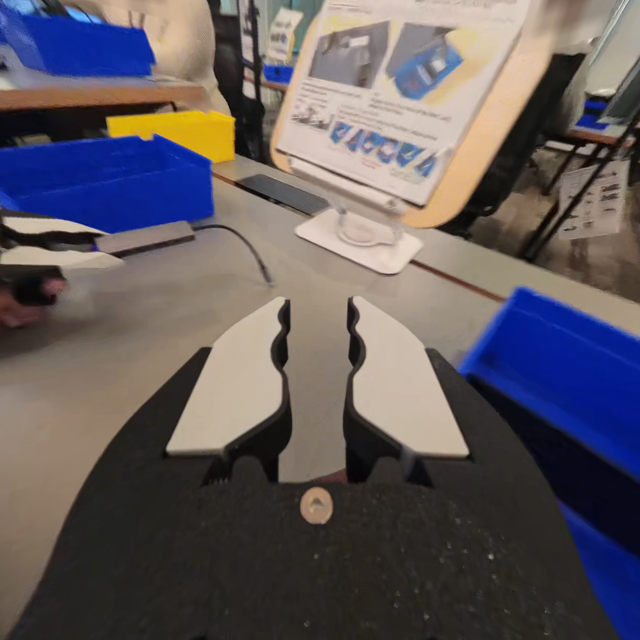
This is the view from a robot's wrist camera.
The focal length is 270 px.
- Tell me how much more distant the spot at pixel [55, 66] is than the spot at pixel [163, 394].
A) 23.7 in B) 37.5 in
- A
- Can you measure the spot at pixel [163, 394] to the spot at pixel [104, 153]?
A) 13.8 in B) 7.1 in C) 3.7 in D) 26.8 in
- D
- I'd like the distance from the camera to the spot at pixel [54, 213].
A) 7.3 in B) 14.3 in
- B
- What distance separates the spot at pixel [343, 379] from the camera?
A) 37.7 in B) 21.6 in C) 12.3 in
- C
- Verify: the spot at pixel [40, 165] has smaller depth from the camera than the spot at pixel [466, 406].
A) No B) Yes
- A
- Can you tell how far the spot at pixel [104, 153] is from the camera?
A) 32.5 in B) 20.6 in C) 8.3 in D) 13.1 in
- B
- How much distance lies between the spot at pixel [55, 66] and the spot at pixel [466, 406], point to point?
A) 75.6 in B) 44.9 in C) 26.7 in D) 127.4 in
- B
